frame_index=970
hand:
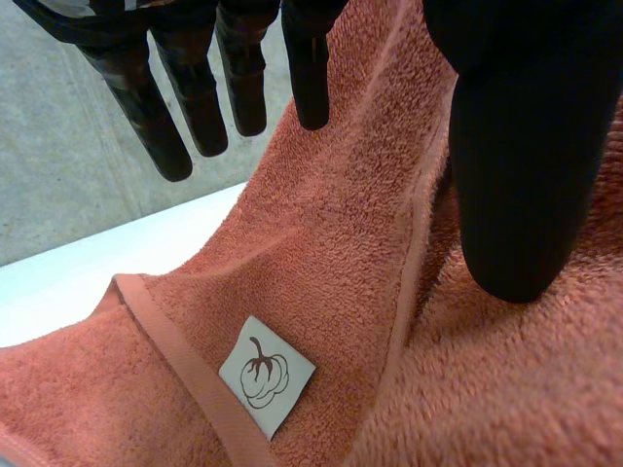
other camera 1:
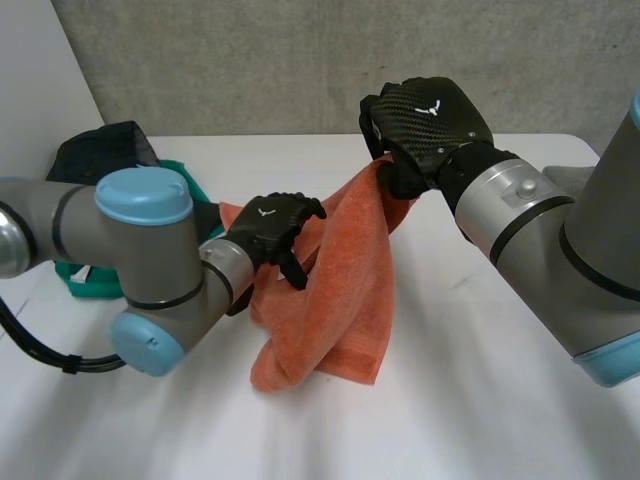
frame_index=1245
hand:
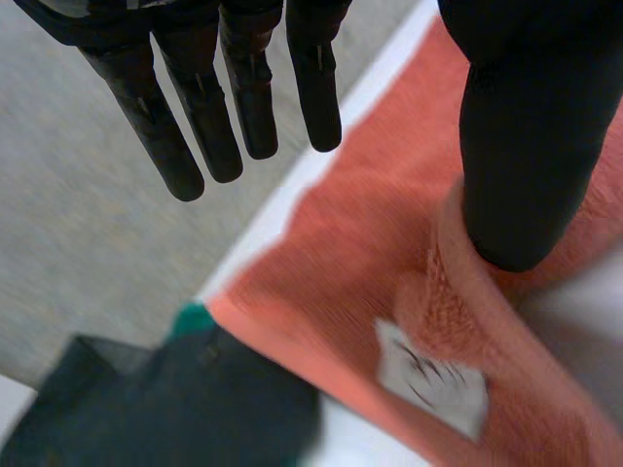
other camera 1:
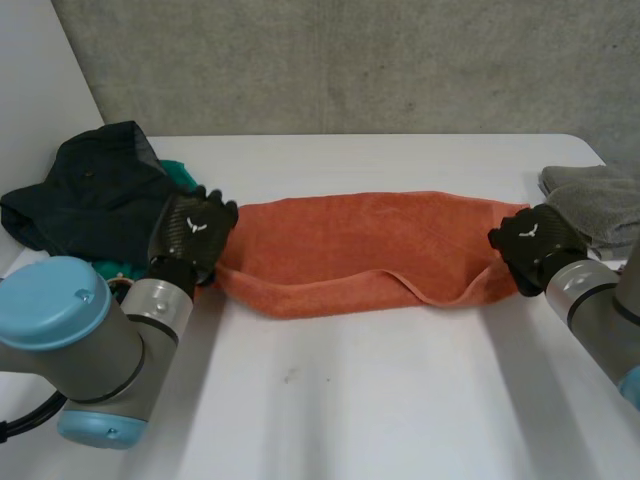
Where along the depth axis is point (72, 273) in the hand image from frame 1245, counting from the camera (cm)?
58.6 cm
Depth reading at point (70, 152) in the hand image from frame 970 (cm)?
52.2 cm
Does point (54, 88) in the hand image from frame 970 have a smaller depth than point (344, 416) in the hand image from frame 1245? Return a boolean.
False
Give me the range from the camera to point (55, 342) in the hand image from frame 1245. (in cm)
59.0 cm
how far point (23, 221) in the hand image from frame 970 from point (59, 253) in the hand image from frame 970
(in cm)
6.6 cm
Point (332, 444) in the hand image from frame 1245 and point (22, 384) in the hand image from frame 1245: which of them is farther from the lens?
Point (22, 384) in the hand image from frame 1245
